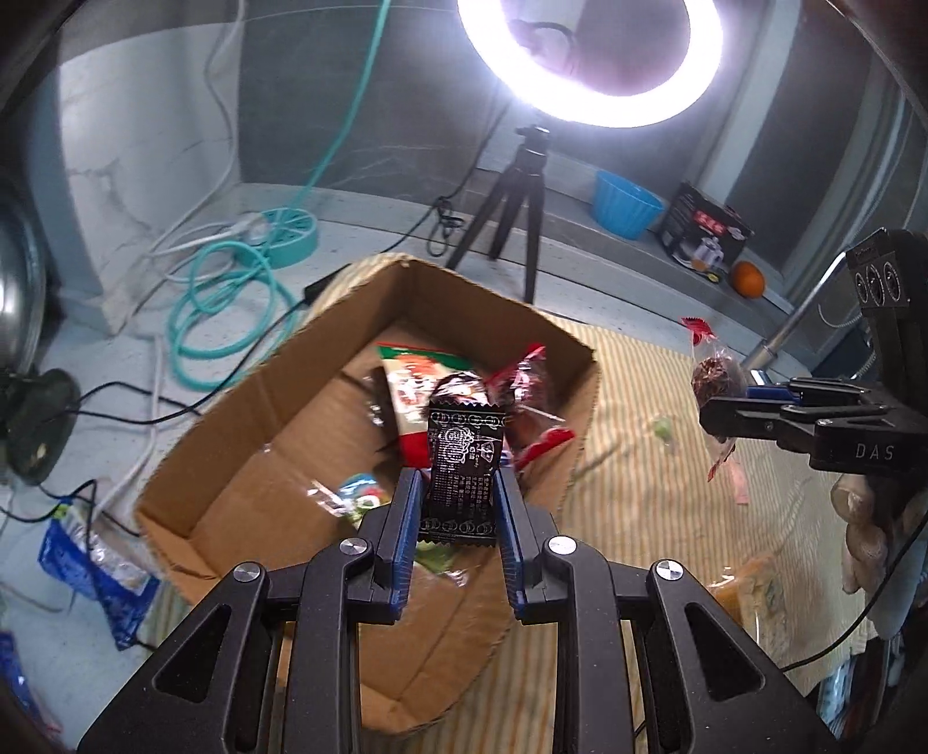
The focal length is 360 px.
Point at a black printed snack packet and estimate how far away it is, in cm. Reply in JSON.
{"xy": [461, 470], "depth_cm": 12.1}
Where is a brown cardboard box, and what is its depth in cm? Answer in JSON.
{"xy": [209, 464], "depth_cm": 15.8}
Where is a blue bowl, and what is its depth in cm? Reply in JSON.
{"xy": [627, 203], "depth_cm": 39.5}
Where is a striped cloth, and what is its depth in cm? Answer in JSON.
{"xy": [638, 464], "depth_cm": 26.5}
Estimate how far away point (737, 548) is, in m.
0.23
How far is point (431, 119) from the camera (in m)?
0.35
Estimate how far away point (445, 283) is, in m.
0.26
